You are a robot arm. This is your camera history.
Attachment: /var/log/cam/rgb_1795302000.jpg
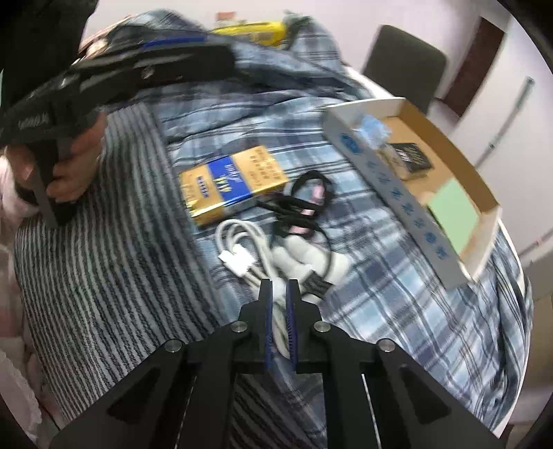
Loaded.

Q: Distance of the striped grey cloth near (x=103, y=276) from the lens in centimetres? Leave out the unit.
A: 11.5
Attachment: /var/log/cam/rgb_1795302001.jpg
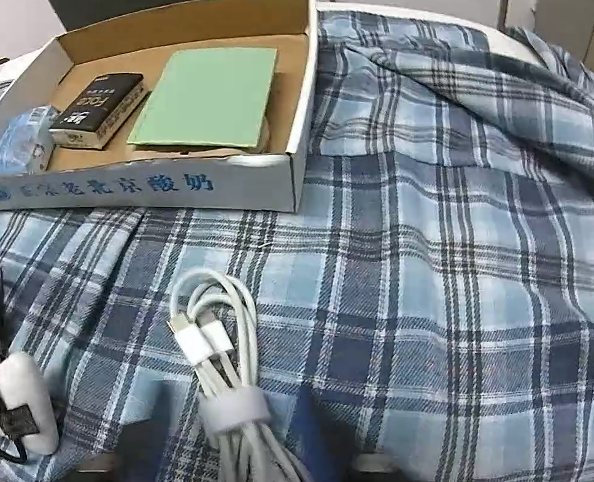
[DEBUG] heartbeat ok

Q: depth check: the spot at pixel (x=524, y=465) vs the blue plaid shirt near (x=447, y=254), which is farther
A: blue plaid shirt near (x=447, y=254)
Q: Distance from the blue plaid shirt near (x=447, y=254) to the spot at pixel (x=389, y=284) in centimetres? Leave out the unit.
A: 3.4
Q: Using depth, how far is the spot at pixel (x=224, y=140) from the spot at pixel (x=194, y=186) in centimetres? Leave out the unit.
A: 2.9
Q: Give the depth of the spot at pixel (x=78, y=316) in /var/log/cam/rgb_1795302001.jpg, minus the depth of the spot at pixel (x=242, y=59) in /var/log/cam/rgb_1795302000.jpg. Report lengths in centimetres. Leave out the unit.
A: -5.7
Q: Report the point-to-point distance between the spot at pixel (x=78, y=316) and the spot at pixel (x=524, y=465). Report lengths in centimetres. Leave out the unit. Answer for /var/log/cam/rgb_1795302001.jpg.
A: 20.7
